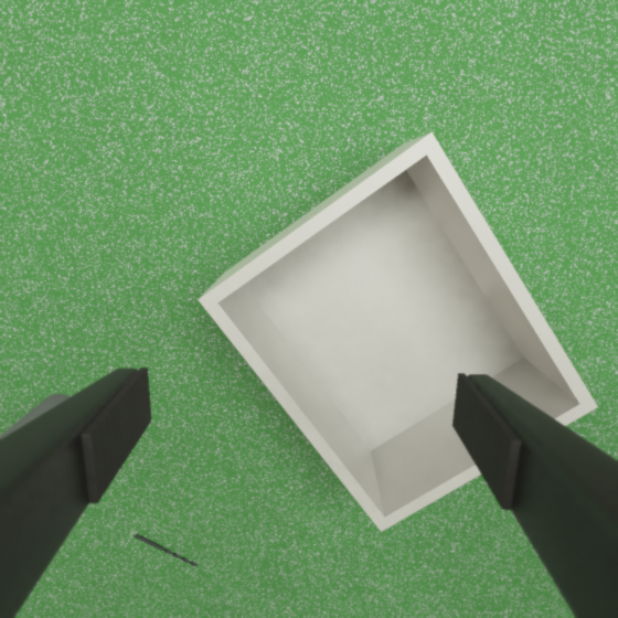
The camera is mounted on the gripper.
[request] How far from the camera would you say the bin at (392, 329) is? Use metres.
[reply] 0.353 metres
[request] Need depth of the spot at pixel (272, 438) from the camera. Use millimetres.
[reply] 381 millimetres
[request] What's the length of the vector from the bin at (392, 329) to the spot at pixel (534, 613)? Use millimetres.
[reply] 299 millimetres
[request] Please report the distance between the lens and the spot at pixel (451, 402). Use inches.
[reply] 14.4 inches
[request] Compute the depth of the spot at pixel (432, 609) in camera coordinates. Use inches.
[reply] 16.7 inches
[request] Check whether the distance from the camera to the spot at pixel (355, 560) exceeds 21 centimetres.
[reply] Yes
